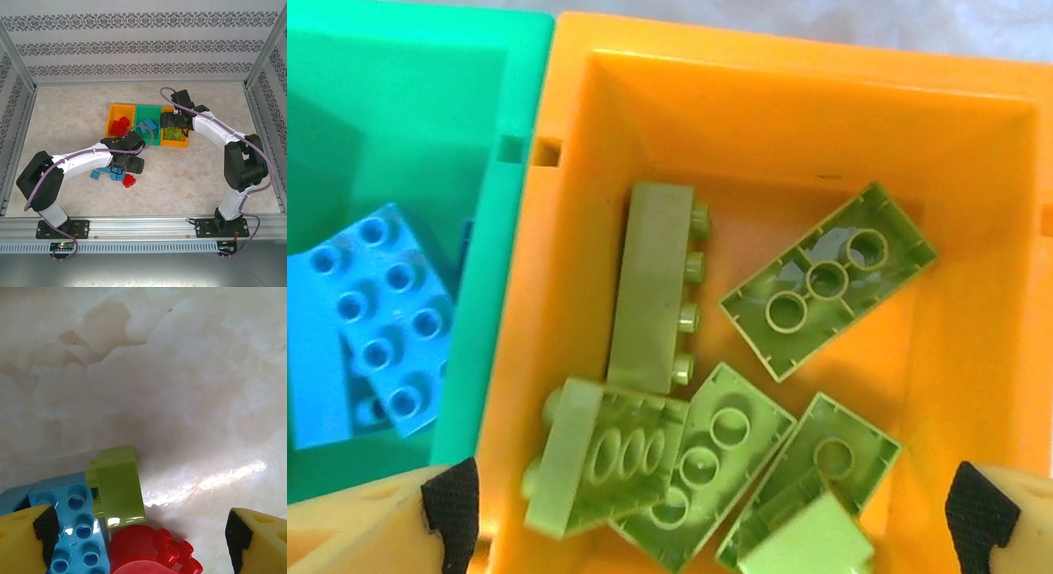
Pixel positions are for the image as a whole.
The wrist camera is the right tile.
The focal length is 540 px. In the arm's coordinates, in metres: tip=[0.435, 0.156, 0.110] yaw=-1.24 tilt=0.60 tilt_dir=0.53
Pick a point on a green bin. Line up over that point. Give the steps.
Green bin: at (395, 65)
Where the gripper would land: (743, 430)
Gap right in the picture ≈ -0.095 m
Gap up in the picture ≈ 0.107 m
Picture right, in the arm's axes = (cos(yaw), sin(yaw)) = (cos(-1.24), sin(-1.24)) = (0.325, -0.946)
Picture up, in the arm's axes = (-sin(yaw), cos(yaw)) = (0.946, 0.325)
Move = gap right * picture right + gap up * picture up = -0.095 * (0.325, -0.946) + 0.107 * (0.946, 0.325) = (0.070, 0.125) m
Goal = tip + move = (0.435, 0.156) + (0.070, 0.125) = (0.505, 0.281) m
Distance to move = sqrt(0.070^2 + 0.125^2) = 0.143 m
Lined up before the move (within 0.02 m)? 0.143 >= 0.02, so no
